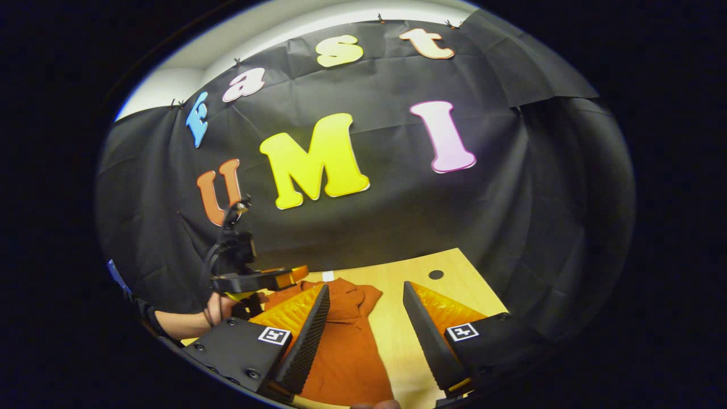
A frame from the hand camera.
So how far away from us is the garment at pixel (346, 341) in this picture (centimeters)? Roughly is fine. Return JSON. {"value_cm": 36}
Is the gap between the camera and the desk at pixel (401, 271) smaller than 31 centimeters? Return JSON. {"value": false}
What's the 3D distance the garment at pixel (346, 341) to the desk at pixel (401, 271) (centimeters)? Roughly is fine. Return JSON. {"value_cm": 37}
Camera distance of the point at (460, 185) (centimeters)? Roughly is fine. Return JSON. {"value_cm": 63}
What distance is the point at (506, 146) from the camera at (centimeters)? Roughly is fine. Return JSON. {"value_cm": 57}
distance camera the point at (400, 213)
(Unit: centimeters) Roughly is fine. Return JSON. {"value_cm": 66}
